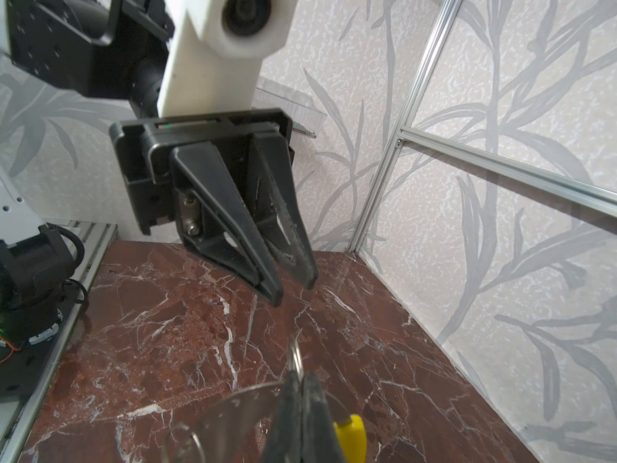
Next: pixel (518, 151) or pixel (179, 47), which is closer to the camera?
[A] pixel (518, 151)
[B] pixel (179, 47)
[B]
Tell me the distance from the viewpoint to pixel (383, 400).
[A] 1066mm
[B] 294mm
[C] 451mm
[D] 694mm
[C]
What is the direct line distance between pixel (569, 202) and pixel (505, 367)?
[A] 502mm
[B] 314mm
[B]
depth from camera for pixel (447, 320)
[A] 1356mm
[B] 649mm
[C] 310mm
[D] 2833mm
[B]
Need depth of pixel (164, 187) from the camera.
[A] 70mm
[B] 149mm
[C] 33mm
[B]
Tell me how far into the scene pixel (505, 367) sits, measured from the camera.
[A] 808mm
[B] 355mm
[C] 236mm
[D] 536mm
[D]
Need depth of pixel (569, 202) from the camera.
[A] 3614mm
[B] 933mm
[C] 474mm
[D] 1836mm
[C]
